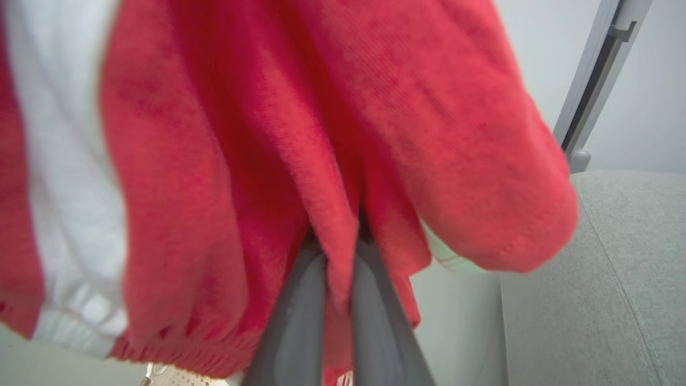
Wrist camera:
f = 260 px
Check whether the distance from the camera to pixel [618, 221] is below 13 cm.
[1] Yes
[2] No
2
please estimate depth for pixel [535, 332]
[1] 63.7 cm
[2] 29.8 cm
2
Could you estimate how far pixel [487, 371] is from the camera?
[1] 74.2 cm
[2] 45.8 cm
2
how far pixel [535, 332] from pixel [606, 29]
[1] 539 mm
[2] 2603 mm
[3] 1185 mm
1
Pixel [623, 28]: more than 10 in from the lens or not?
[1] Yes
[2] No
1
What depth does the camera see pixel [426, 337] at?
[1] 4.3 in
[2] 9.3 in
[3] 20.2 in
3
